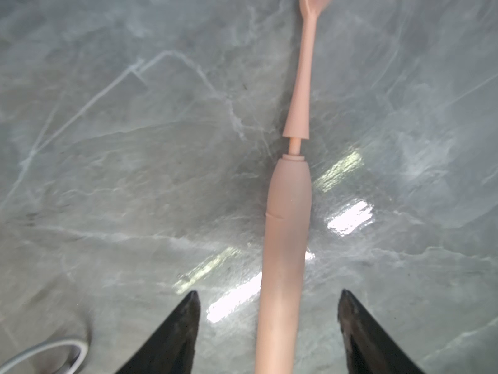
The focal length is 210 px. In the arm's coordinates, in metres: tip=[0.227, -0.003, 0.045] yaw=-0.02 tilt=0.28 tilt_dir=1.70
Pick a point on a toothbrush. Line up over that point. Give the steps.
Toothbrush: pixel (289, 195)
Where the gripper would land: (272, 275)
Error right in the picture ~ 0.008 m
Error up in the picture ~ 0.042 m
Picture right, in the arm's axes = (cos(yaw), sin(yaw)) = (cos(-0.02), sin(-0.02)) = (1.000, -0.020)
Picture up, in the arm's axes = (-sin(yaw), cos(yaw)) = (0.020, 1.000)
Move = error right * picture right + error up * picture up = 0.008 * (1.000, -0.020) + 0.042 * (0.020, 1.000) = (0.009, 0.042) m
New position = tip + move = (0.227, -0.003) + (0.009, 0.042) = (0.236, 0.039) m
Distance to move = sqrt(0.009**2 + 0.042**2) = 0.043 m
Already lined up (within 0.02 m)? 0.043 >= 0.02, so no
